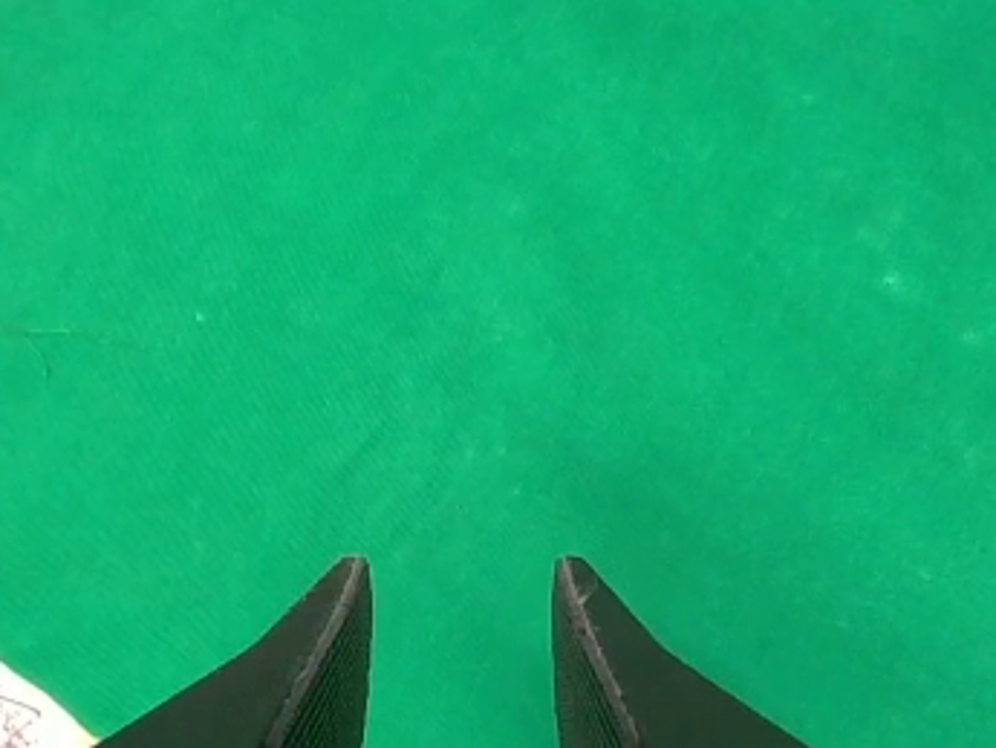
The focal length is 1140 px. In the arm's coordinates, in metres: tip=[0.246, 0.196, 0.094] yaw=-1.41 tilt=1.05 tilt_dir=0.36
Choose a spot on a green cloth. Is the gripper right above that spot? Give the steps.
Green cloth: pixel (183, 166)
Spot straight below the gripper: (597, 587)
Error right in the picture ≈ -0.096 m
Error up in the picture ≈ 0.097 m
Picture right, in the arm's axes = (cos(yaw), sin(yaw)) = (cos(-1.41), sin(-1.41)) = (0.160, -0.987)
Picture up, in the arm's axes = (-sin(yaw), cos(yaw)) = (0.987, 0.160)
Move = error right × picture right + error up × picture up = -0.096 × (0.160, -0.987) + 0.097 × (0.987, 0.160) = (0.080, 0.110) m
Target = tip + move = (0.246, 0.196) + (0.080, 0.110) = (0.326, 0.306) m
Length of the move = √(0.080² + 0.110²) = 0.136 m
Lined up (within 0.02 m)? 0.136 ≥ 0.02, so no
